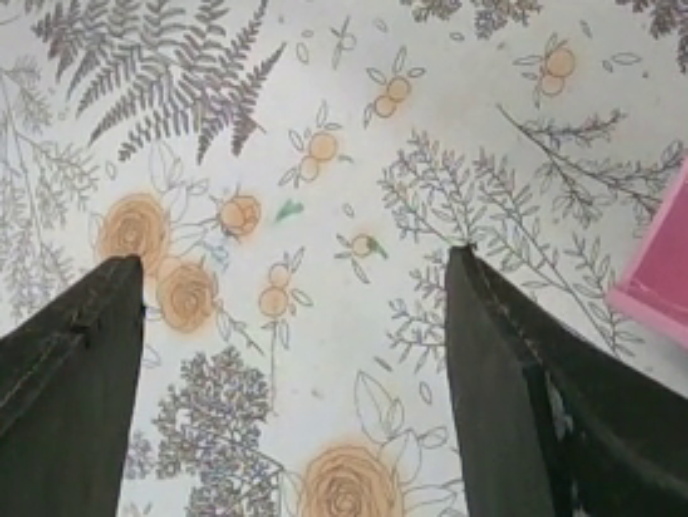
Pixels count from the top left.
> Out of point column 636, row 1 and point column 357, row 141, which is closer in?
Should be point column 636, row 1.
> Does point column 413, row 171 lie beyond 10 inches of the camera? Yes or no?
yes
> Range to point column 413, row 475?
Around 13.1 inches.
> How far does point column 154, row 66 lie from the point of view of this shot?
Looks like 16.8 inches.
